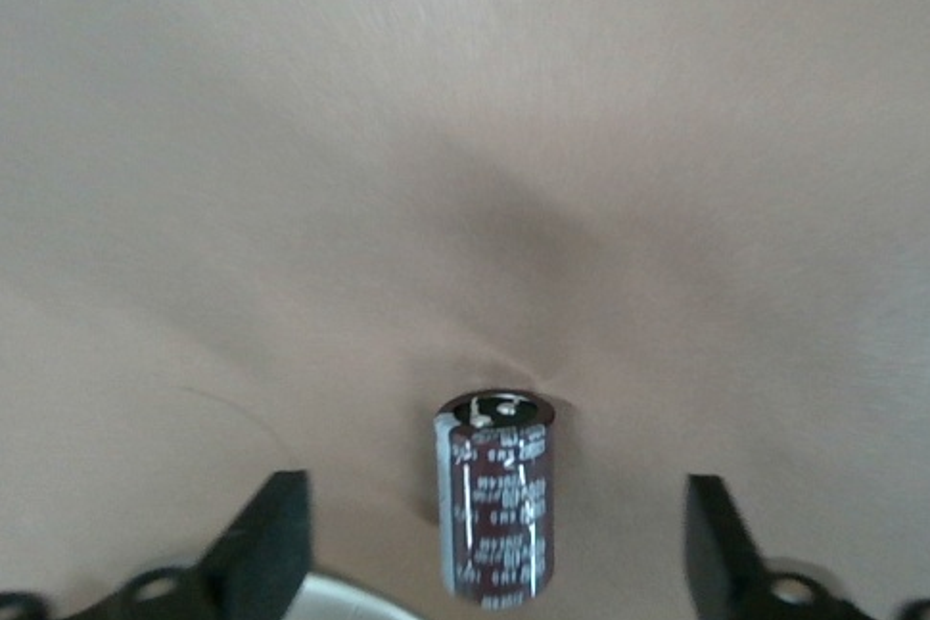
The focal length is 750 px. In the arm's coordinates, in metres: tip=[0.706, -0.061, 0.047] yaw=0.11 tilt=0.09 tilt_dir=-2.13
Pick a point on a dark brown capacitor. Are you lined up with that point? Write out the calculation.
Dark brown capacitor: pixel (491, 434)
Where the gripper would land: (504, 486)
Offset right in the picture ~ -0.003 m
Offset up in the picture ~ 0.012 m
Picture right, in the arm's axes = (cos(yaw), sin(yaw)) = (cos(0.11), sin(0.11)) = (0.994, 0.110)
Picture up, in the arm's axes = (-sin(yaw), cos(yaw)) = (-0.110, 0.994)
Move = offset right * picture right + offset up * picture up = -0.003 * (0.994, 0.110) + 0.012 * (-0.110, 0.994) = (-0.004, 0.012) m
Goal = tip + move = (0.706, -0.061) + (-0.004, 0.012) = (0.702, -0.049) m
Distance to move = sqrt((-0.004)**2 + 0.012**2) = 0.013 m
Lined up (within 0.02 m)? 0.013 < 0.02, so yes
